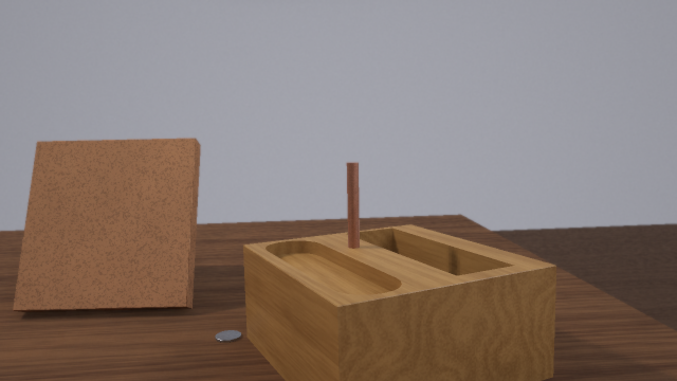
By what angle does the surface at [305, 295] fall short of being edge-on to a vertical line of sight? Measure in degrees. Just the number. 0
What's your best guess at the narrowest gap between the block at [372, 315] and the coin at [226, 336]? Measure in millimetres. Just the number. 5
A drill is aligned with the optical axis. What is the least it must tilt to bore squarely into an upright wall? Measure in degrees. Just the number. 7
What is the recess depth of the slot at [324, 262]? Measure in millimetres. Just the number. 10
